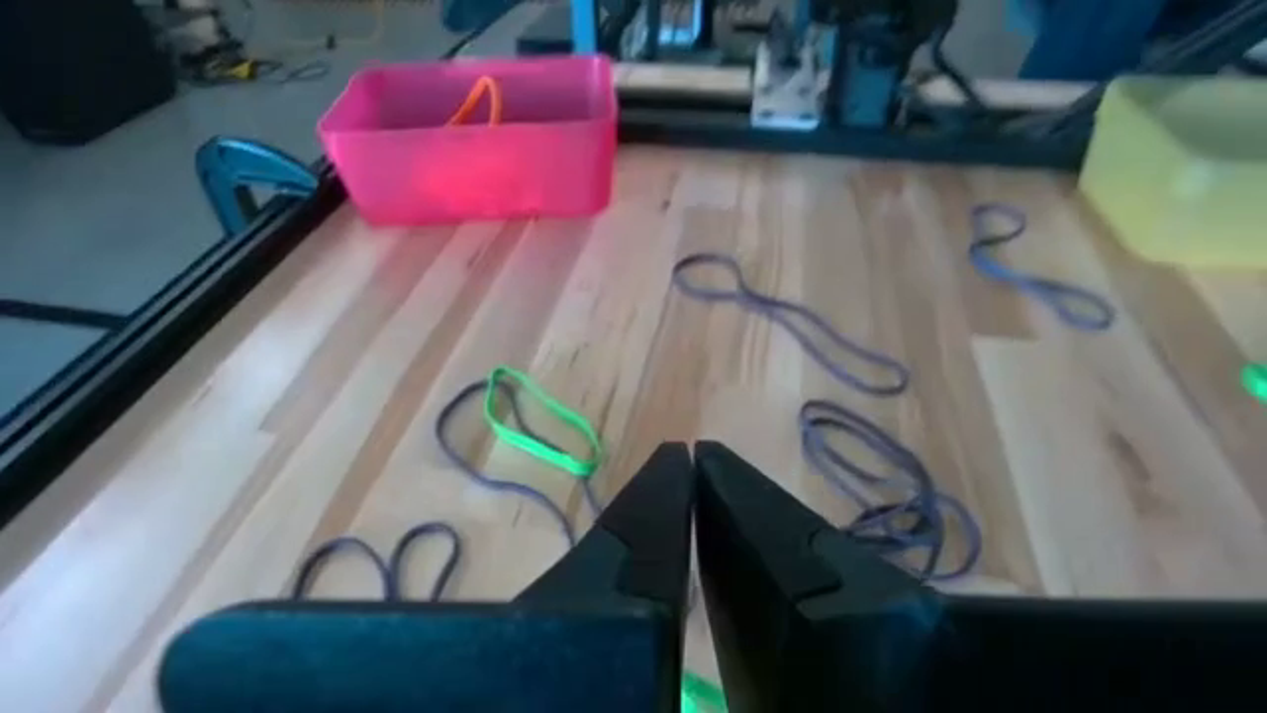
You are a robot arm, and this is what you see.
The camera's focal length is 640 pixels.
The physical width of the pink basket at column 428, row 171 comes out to 6.8in.
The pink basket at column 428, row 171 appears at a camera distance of 15.7in.
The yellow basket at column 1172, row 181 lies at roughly 13.6in from the camera.
